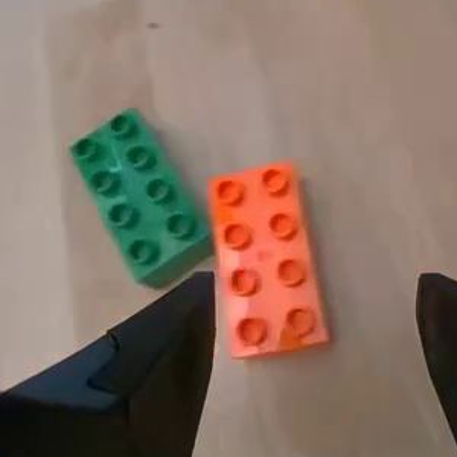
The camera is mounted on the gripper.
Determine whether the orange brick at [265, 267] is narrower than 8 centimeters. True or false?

True

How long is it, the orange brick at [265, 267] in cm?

Approximately 6.2 centimeters.

